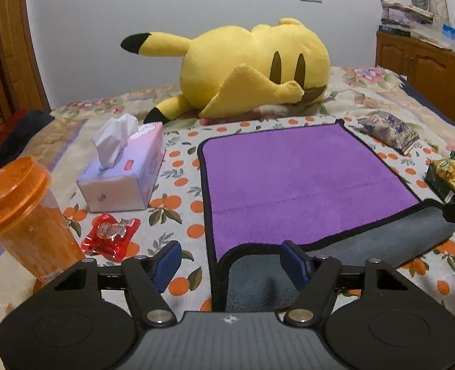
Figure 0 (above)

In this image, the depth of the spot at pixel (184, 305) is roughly 19.0 cm.
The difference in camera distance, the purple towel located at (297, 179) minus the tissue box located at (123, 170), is 4.6 cm.
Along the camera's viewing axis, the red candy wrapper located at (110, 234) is 24.5 cm out.
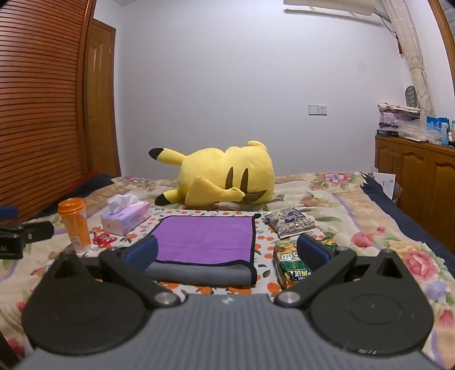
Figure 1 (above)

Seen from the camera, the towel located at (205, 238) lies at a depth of 53.4 cm.
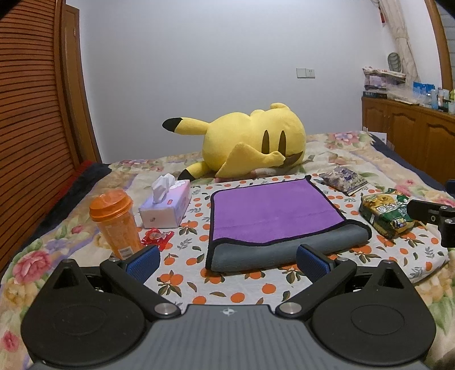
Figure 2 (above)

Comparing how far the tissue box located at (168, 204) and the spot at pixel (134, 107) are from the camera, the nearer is the tissue box located at (168, 204).
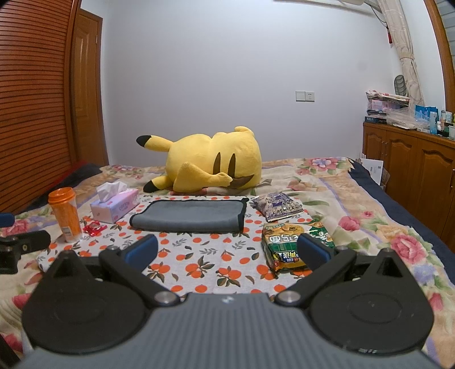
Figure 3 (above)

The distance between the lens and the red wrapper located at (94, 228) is 49.2 cm.
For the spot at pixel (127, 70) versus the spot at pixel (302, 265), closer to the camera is the spot at pixel (302, 265).
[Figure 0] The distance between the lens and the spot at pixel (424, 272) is 17.7 cm.
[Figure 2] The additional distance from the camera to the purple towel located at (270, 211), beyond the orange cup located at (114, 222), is 17.8 cm.
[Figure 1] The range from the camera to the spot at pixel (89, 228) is 57.5 cm.
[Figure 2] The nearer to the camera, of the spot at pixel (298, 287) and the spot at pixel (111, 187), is the spot at pixel (298, 287).
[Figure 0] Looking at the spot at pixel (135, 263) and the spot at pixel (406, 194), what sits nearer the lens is the spot at pixel (135, 263).
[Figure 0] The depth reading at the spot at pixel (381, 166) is 32.5 cm.
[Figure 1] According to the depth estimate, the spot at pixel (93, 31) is 132.2 cm from the camera.
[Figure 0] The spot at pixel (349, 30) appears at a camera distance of 132.8 cm.
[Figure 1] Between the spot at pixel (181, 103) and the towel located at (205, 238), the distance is 160.6 cm.
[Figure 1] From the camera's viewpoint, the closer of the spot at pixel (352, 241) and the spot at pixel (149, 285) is the spot at pixel (149, 285).
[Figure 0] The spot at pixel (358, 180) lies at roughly 30.4 cm from the camera.
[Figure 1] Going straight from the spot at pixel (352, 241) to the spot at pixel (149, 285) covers 57.0 cm.
